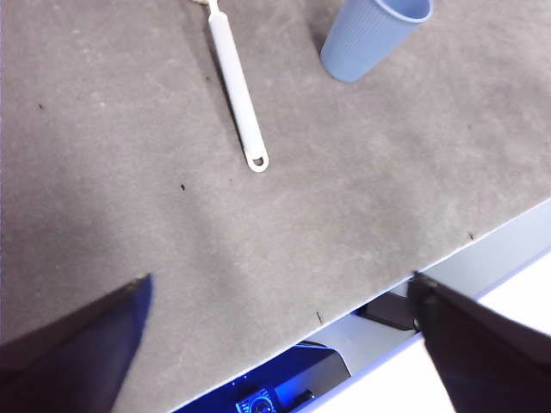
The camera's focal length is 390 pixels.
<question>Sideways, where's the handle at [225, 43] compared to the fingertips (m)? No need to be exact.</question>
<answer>left 0.06</answer>
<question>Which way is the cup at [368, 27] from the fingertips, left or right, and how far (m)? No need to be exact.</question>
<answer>right 0.08</answer>
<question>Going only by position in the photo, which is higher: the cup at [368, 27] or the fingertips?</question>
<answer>the cup at [368, 27]</answer>
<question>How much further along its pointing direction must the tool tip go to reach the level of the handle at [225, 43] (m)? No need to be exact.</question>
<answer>0.30</answer>
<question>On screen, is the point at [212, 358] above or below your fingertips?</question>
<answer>below</answer>
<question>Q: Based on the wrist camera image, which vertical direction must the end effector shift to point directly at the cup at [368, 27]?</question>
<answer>up</answer>
